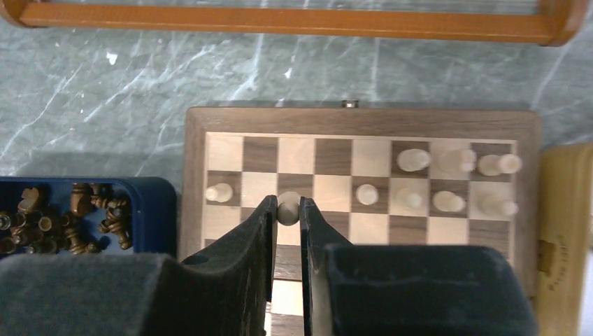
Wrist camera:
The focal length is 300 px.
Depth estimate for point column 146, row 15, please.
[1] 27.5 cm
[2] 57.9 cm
[1] 27.5 cm
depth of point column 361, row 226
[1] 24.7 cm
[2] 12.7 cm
[1] 24.7 cm
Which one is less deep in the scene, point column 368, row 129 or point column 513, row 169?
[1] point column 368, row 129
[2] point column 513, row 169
[2] point column 513, row 169
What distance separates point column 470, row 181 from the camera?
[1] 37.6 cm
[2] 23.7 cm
[2] 23.7 cm
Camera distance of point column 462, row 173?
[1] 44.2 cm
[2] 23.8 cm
[2] 23.8 cm
